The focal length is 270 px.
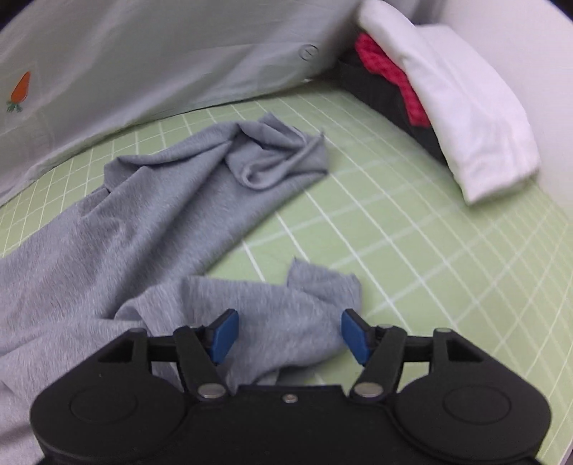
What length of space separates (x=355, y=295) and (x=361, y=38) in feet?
1.238

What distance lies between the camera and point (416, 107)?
269 millimetres

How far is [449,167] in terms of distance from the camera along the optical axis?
0.253 metres

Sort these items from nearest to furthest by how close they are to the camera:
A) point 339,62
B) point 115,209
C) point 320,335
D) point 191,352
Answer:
point 191,352, point 320,335, point 115,209, point 339,62

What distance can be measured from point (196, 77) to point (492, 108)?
440 millimetres

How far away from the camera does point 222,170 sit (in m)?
0.256

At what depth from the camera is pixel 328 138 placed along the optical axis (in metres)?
0.314

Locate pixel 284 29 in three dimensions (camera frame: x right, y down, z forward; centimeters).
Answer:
(-1.1, -32.3, 29.5)

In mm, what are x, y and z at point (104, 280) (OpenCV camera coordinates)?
(-142, 26, 164)

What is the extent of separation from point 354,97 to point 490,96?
243 millimetres

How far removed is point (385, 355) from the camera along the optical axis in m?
0.072

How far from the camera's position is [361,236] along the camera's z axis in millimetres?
224

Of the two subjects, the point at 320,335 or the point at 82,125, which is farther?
the point at 82,125

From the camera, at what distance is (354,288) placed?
17.5cm

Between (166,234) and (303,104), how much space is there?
0.970ft

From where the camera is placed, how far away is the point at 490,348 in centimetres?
16.5

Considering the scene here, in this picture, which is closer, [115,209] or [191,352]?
[191,352]
